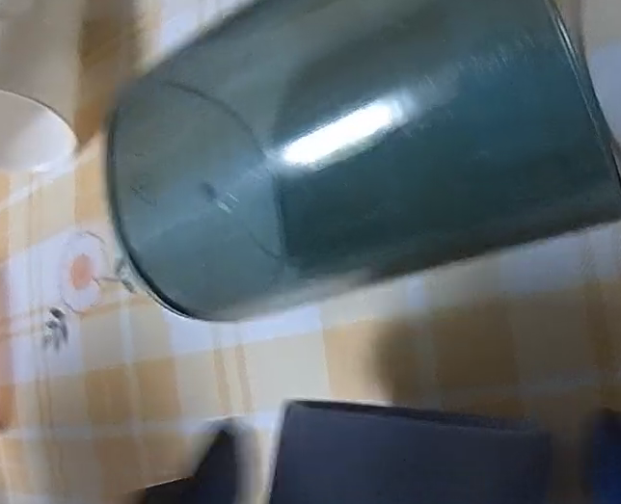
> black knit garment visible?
No
> Is the teal translucent cup at [365, 105] farther from the camera than pixel [117, 7]?
No
